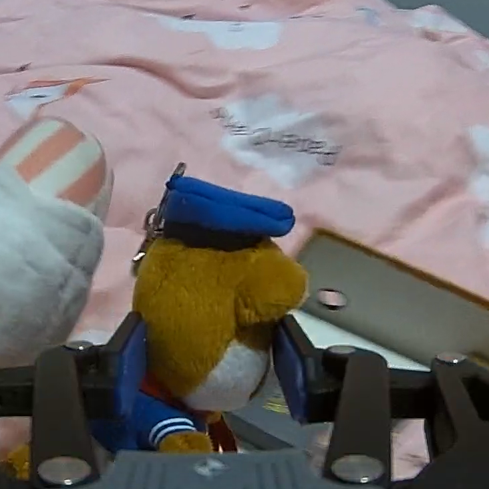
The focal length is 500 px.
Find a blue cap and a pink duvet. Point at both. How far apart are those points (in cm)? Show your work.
Blue cap: pixel (193, 201), depth: about 13.0 cm
Pink duvet: pixel (408, 135), depth: about 54.5 cm
Offset in the image plane: about 24.2 cm
Depth offset = 54.5 - 13.0 = 41.5 cm
Distance = sqrt(offset in the image plane^2 + depth offset^2) = sqrt(24.2^2 + 41.5^2) = 48.0 cm
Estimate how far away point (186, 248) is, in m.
0.133
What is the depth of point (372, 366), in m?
0.087
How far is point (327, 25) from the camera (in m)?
0.708
